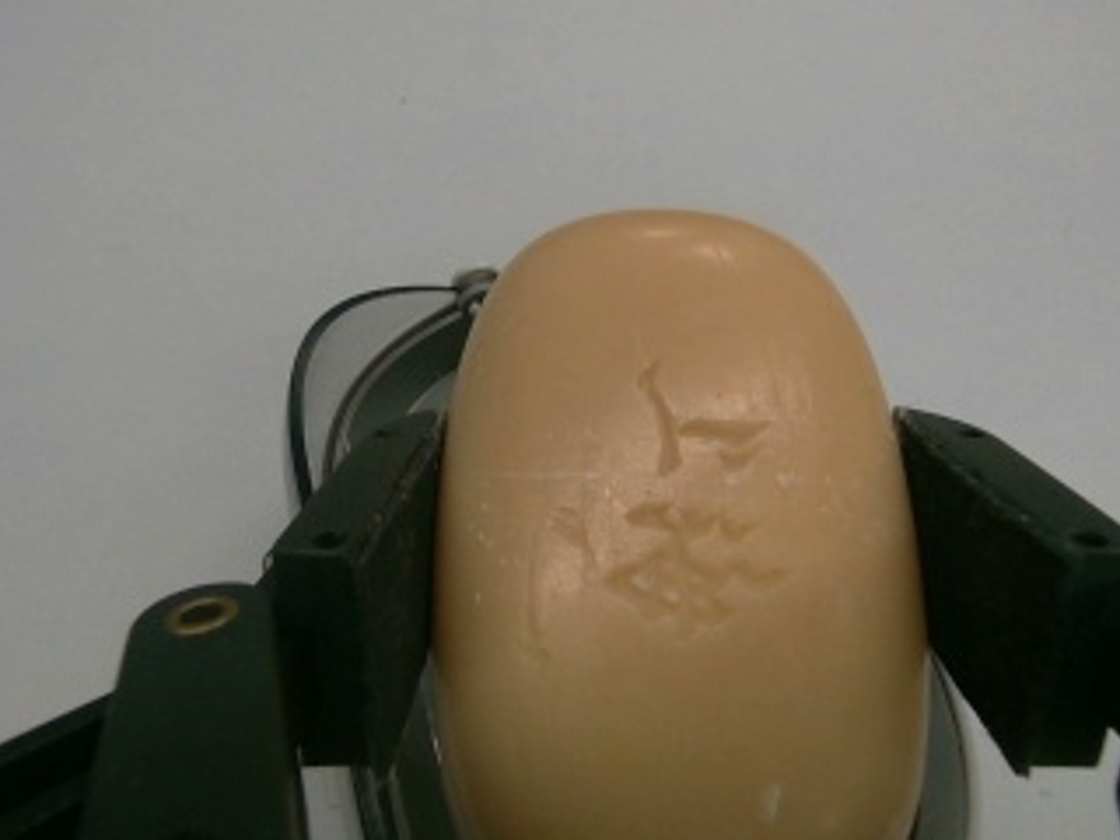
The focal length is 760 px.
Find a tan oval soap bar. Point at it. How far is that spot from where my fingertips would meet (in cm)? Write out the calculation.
Where the fingertips would meet: pixel (653, 470), depth ≈ 11.4 cm
Tan oval soap bar: pixel (684, 649), depth ≈ 7.4 cm
Forward = object depth - fingertip depth = 7.4 - 11.4 = -4.0 cm
Right of the fingertips ≈ 0.0 cm
Down from the fingertips ≈ 1.5 cm
Straight-line distance = sqrt(forward^2 + right^2 + down^2) = sqrt((-4.0)^2 + 0.0^2 + 1.5^2) = 4.3 cm
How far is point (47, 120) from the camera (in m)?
0.236
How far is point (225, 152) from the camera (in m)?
0.232
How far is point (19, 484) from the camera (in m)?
0.172
